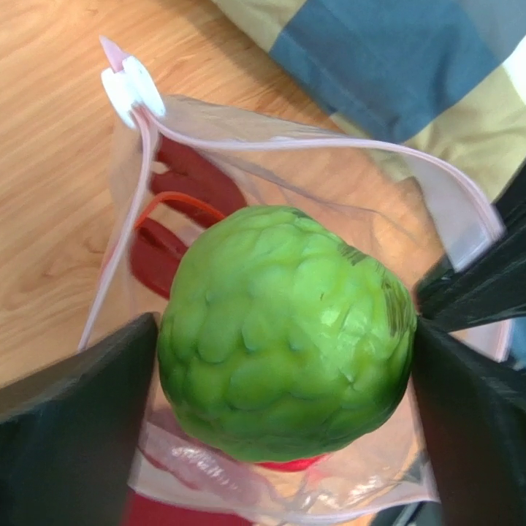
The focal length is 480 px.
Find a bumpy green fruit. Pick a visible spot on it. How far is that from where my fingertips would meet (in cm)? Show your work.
Where the fingertips would meet: pixel (284, 328), depth ≈ 14.9 cm
Bumpy green fruit: pixel (288, 324), depth ≈ 11.1 cm
Forward = object depth − fingertip depth = 11.1 − 14.9 = -3.8 cm
Right of the fingertips ≈ 0.1 cm
Down from the fingertips ≈ -0.6 cm
Total distance = √(forward² + right² + down²) = √((-3.8)² + 0.1² + (-0.6)²) = 3.8 cm
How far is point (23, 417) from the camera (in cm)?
7.3
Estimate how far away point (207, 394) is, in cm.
11.7
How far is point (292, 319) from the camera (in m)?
0.111
